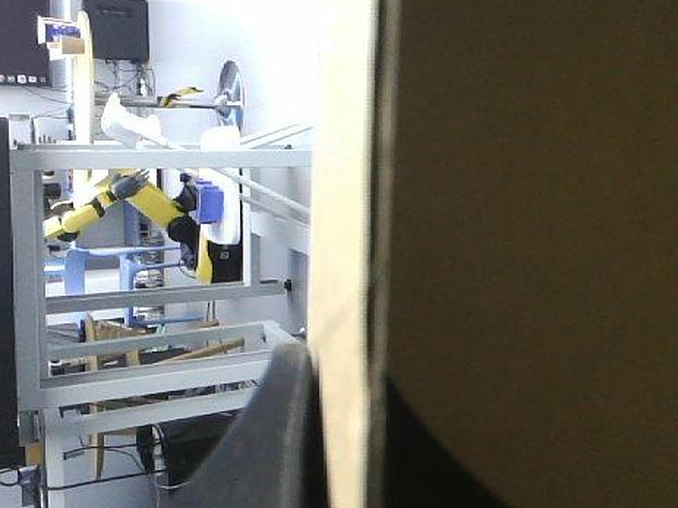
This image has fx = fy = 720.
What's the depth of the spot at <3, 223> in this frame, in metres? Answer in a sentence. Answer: The camera is 1.64 meters from the spot at <3, 223>.
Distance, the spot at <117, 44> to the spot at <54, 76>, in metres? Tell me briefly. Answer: Looks like 0.56 meters.
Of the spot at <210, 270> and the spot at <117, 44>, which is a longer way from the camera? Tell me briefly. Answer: The spot at <117, 44>, by depth.
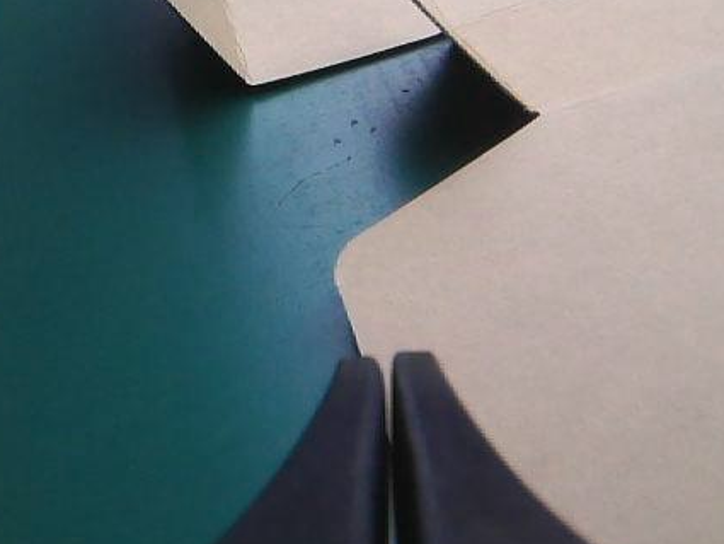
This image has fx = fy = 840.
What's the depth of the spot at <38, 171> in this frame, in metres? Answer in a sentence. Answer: The camera is 0.38 meters from the spot at <38, 171>.
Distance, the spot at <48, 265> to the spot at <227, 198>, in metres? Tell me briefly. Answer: Looks like 0.08 meters.
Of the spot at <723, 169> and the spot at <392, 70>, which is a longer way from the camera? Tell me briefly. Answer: The spot at <392, 70>, by depth.
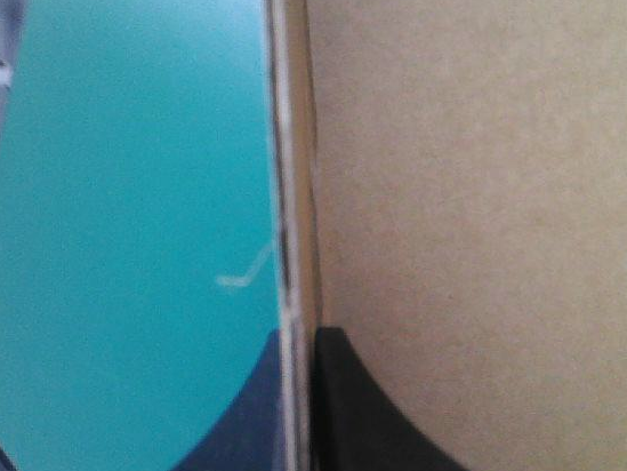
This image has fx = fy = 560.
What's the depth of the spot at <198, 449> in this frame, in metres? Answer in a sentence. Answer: The camera is 0.08 meters from the spot at <198, 449>.
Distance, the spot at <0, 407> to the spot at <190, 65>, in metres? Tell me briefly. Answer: Looks like 0.36 meters.
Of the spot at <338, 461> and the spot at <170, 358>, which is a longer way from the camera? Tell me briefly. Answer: The spot at <170, 358>, by depth.
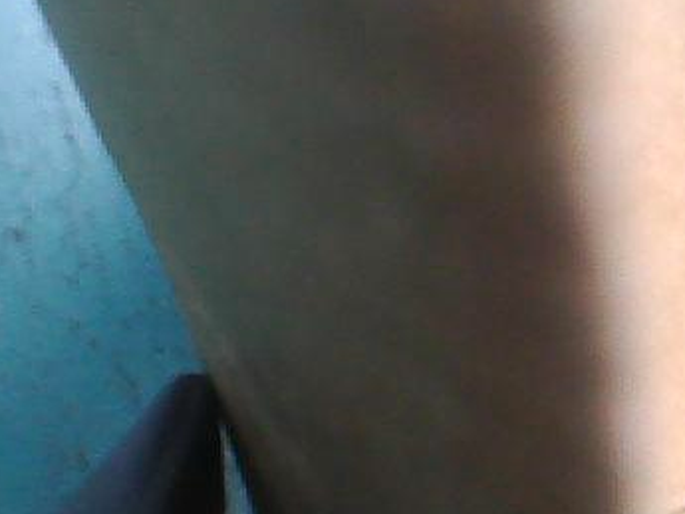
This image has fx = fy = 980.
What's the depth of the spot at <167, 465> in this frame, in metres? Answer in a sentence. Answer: The camera is 0.09 meters from the spot at <167, 465>.
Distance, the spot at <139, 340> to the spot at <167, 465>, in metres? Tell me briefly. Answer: Looks like 0.16 meters.
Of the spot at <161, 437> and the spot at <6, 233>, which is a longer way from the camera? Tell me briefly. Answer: The spot at <6, 233>, by depth.
